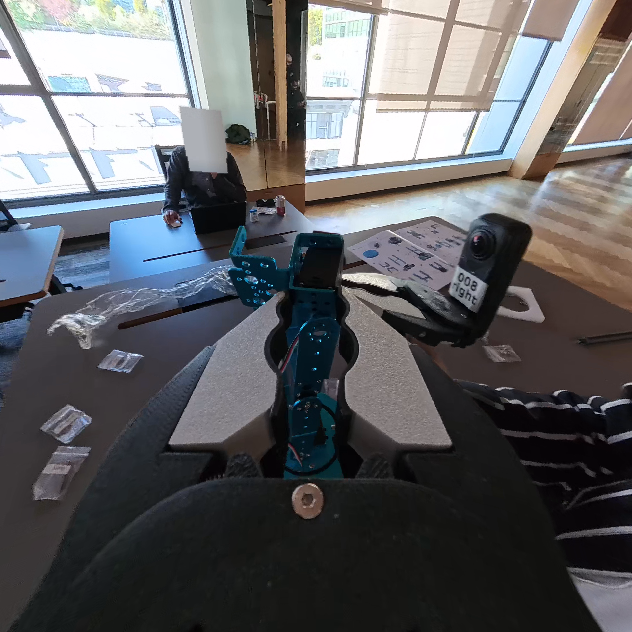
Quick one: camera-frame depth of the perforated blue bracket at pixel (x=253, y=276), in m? roughly 0.144 m
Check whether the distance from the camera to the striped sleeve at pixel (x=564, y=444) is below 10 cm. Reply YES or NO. NO
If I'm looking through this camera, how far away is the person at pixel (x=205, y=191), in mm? roughly 2023 mm
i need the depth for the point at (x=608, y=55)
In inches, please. roughly 167.9 in
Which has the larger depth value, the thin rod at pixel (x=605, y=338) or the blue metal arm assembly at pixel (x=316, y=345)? the thin rod
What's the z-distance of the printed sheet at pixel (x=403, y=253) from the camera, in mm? roughly 783 mm
